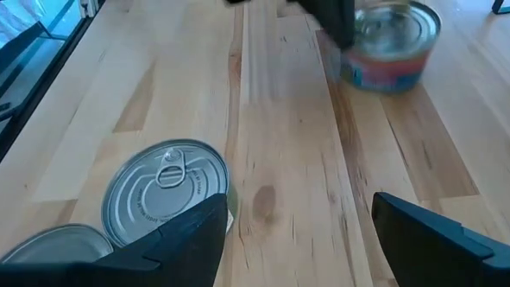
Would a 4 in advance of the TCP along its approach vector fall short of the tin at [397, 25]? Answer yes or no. Yes.
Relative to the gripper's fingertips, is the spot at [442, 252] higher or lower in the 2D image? Lower.
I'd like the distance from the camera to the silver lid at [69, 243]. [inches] 6.8
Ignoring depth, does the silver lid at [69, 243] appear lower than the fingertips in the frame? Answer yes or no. Yes.
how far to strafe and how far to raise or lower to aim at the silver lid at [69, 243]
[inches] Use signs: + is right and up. [-5.5, -2.2]
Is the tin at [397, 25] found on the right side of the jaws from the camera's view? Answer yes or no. Yes.
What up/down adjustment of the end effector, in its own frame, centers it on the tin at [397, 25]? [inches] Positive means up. 3.1
